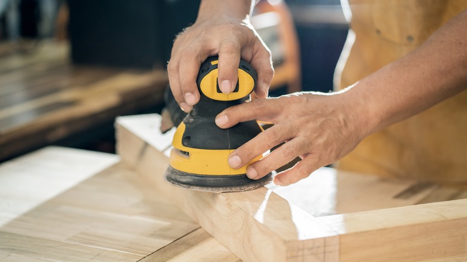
Edge to edge, how wide is the yellow and black sander at column 212, row 139, in millimetres? Tell me briefly. -> It measures about 104 millimetres.
Need depth of the yellow and black sander at column 212, row 139 from the camera. (Unit: millimetres) Tell me briefly. -> The depth is 1003 millimetres.
What would the sanding disc measure tip to tip, in millimetres? Tell me briefly. -> Maybe 122 millimetres.
